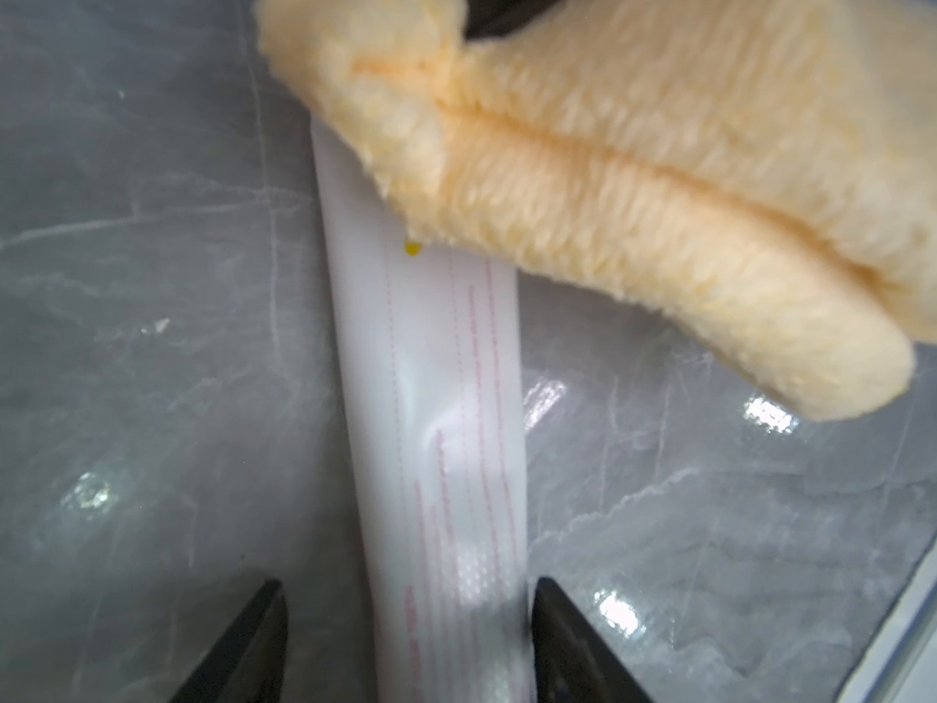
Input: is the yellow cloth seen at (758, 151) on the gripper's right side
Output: Yes
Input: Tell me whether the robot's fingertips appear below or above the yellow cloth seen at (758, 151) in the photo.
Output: Below
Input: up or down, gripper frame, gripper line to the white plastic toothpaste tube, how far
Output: 1.7in up
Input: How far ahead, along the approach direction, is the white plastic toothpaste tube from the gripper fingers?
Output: ~0.7in
